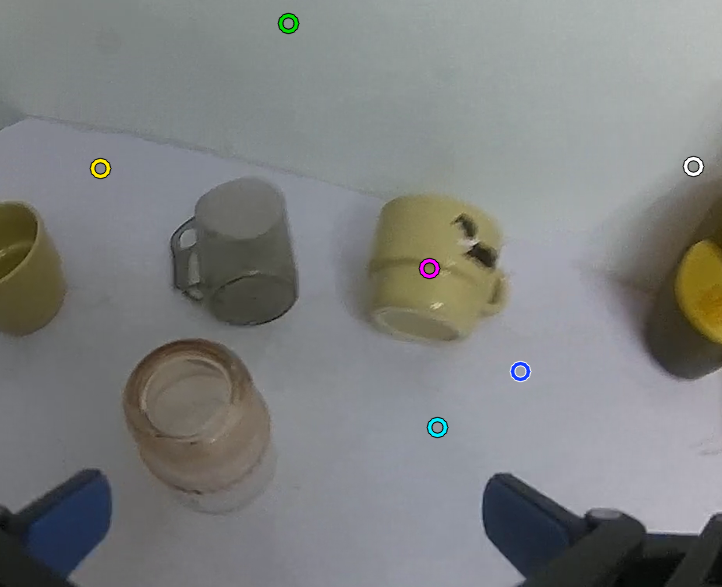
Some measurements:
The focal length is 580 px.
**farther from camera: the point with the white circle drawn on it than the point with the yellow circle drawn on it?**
No.

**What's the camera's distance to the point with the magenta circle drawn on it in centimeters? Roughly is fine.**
Approx. 36 cm.

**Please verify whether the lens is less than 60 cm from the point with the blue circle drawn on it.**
Yes.

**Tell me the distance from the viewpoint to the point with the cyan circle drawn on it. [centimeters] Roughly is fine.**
Approx. 38 cm.

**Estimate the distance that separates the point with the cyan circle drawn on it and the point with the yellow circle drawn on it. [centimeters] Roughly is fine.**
Approx. 38 cm.

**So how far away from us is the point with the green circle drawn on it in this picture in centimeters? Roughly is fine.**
Approx. 36 cm.

